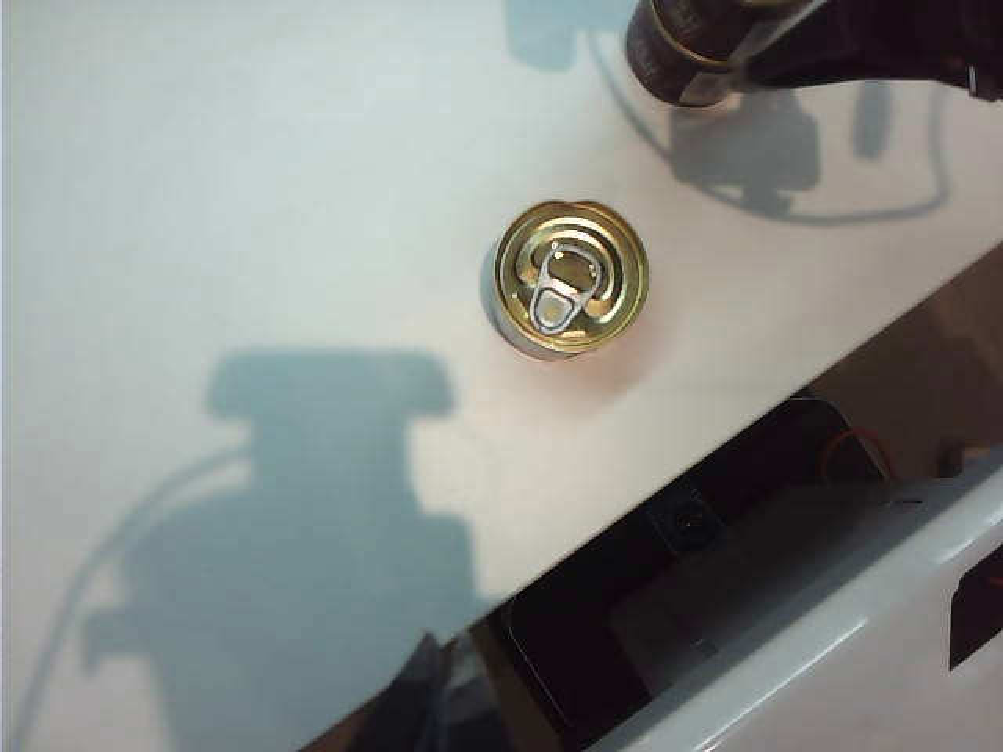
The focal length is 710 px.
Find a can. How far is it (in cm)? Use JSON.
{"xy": [569, 270], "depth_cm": 24.8}
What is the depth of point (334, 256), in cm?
27.5
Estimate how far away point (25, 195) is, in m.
0.266
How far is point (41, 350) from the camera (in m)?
0.263
